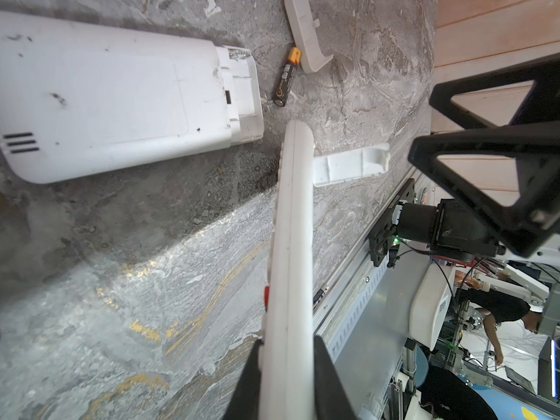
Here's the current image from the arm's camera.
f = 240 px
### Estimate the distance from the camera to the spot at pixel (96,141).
about 10.0 centimetres

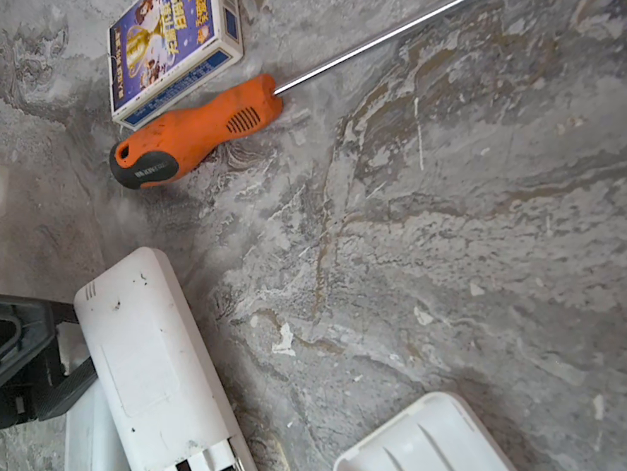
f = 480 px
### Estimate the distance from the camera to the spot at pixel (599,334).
about 15.3 centimetres

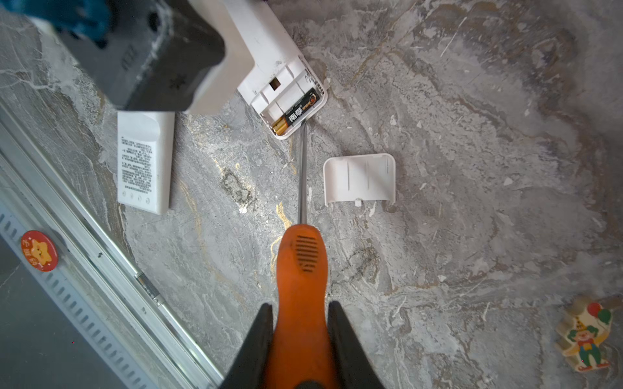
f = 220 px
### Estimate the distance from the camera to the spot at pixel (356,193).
about 18.1 centimetres

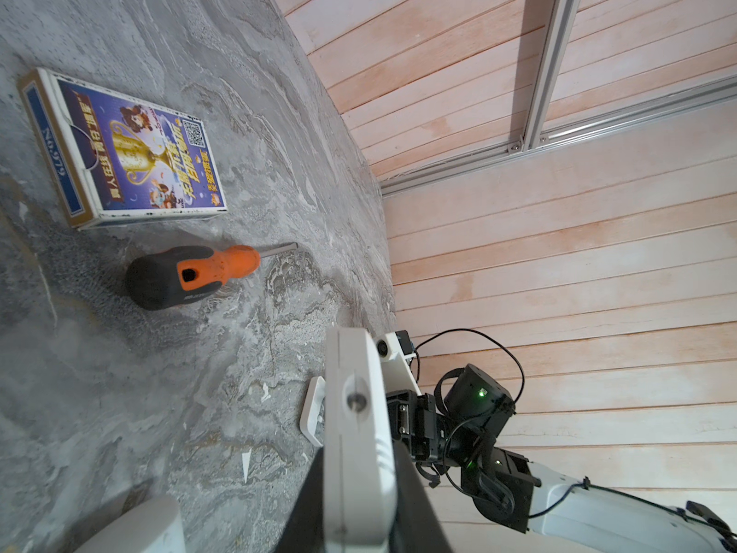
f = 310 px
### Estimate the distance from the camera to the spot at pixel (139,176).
about 15.7 centimetres

